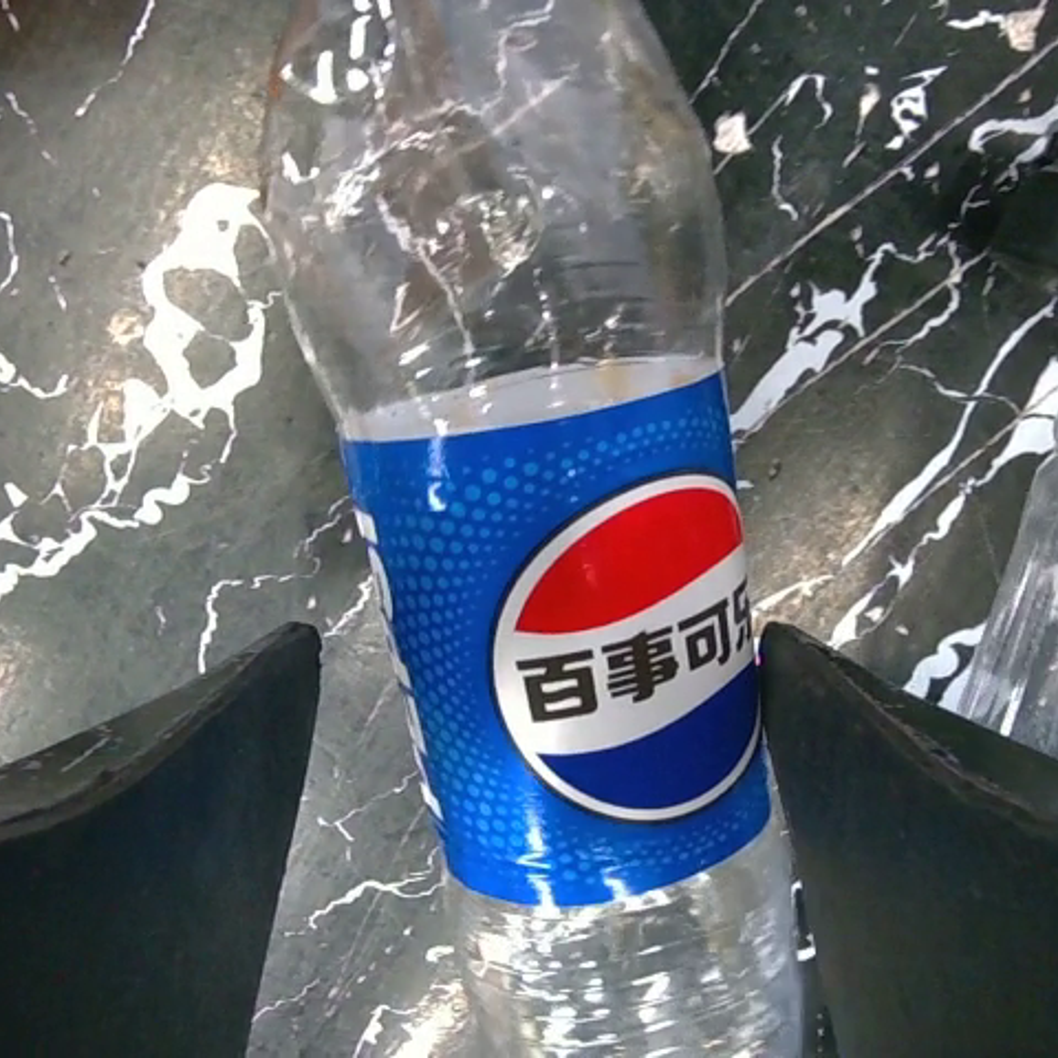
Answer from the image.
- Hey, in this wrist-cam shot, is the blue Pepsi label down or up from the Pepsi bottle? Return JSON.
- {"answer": "down"}
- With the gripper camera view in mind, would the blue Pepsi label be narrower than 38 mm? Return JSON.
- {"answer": false}
